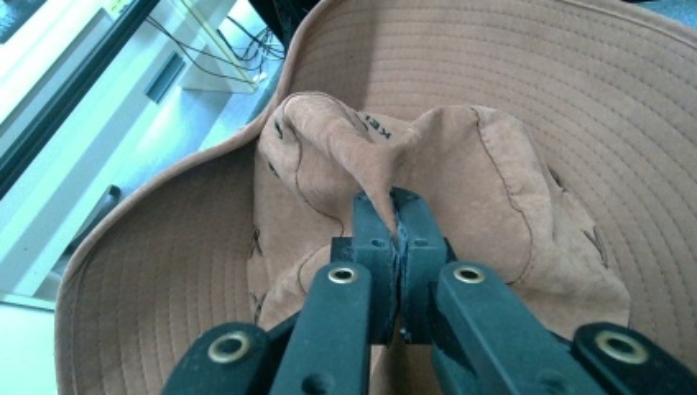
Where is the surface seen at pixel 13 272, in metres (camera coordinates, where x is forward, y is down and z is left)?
(1.124, 0.236, 1.061)

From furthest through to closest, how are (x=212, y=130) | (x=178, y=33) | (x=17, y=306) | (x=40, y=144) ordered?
1. (x=212, y=130)
2. (x=178, y=33)
3. (x=17, y=306)
4. (x=40, y=144)

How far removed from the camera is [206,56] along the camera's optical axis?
1515 mm

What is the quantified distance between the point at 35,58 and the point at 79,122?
211 mm

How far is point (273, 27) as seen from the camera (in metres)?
1.375

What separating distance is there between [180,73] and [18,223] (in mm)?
749

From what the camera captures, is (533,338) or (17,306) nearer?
(533,338)

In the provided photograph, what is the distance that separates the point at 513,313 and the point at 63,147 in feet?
4.858

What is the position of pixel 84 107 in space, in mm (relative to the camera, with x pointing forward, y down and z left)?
(1187, -302, 886)

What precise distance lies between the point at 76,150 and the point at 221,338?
146.6 cm

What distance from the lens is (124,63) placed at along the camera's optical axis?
125.0cm

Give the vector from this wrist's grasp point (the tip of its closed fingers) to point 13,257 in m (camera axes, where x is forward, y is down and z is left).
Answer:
(1.003, 0.181, 1.065)

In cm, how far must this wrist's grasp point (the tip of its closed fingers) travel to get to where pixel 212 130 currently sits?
179.3

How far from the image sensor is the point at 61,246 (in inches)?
48.55

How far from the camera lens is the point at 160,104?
1.393 m

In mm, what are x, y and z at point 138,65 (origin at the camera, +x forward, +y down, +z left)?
(1290, -484, 765)

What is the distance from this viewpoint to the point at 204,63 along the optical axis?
1.554m

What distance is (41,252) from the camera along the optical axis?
1184 millimetres

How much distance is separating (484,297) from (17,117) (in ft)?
4.650

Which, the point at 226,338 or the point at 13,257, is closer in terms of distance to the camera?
the point at 226,338

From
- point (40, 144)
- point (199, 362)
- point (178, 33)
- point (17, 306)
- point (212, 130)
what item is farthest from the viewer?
point (212, 130)

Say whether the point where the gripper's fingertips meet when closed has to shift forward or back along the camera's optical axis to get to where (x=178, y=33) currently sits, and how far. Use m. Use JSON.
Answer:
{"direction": "forward", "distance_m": 1.247}

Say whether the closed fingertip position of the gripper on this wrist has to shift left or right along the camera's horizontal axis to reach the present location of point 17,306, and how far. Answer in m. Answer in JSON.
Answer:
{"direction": "left", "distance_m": 1.038}

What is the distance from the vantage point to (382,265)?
8.3cm

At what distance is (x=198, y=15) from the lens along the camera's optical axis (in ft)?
4.570

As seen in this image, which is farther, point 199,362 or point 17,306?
point 17,306

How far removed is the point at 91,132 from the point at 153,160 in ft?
1.892
